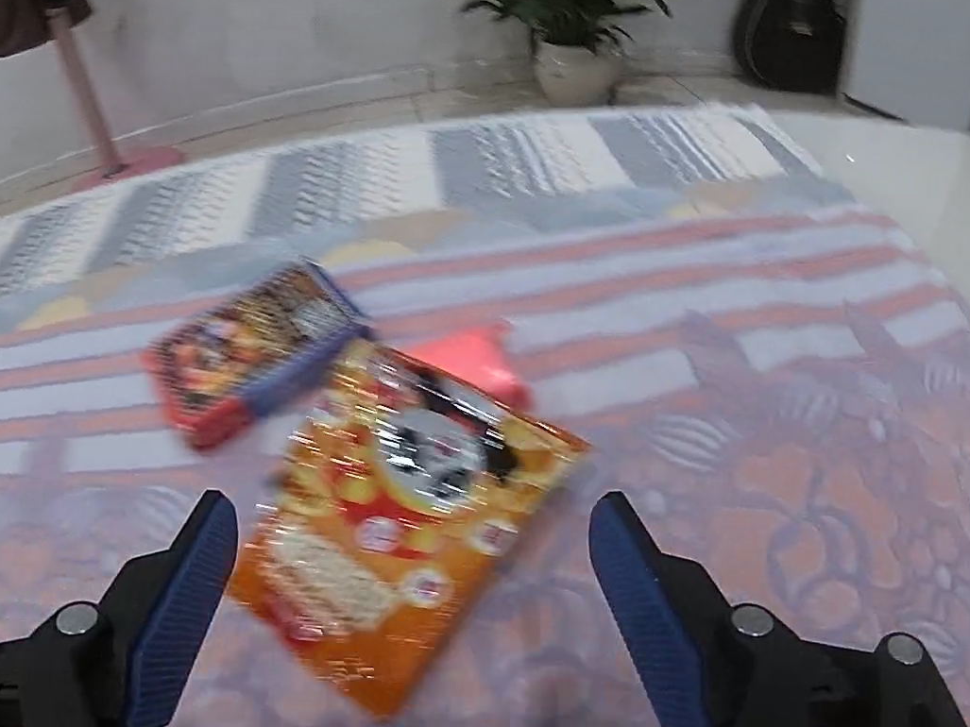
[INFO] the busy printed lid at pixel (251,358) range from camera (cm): 24
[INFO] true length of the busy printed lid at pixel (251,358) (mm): 86
